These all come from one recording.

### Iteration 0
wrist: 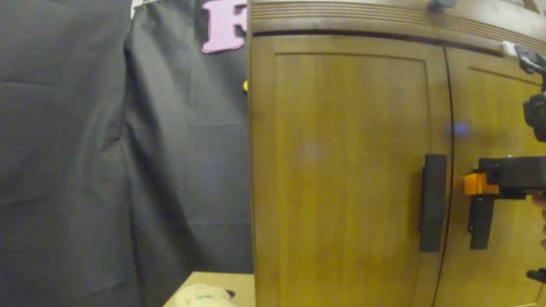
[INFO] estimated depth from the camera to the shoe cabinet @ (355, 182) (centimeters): 39.8
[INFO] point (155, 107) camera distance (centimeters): 110.8

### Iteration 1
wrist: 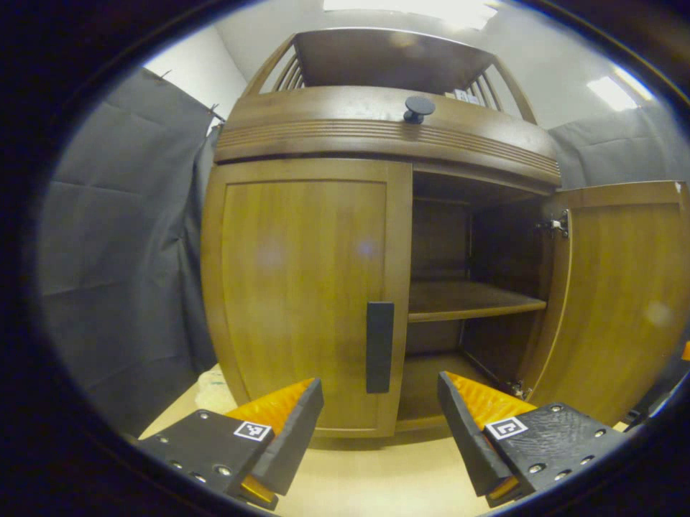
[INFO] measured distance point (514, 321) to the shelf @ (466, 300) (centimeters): 20.7
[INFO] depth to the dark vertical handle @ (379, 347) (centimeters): 29.5
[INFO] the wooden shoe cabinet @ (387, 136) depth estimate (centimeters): 29.4
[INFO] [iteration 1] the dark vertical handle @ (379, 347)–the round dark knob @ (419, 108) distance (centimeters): 40.0
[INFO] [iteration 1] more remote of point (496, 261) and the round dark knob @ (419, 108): point (496, 261)
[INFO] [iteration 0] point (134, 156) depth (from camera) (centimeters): 110.0
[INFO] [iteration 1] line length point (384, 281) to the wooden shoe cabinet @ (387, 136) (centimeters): 24.3
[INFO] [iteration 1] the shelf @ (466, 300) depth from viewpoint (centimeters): 36.1
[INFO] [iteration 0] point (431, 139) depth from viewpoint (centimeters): 38.7
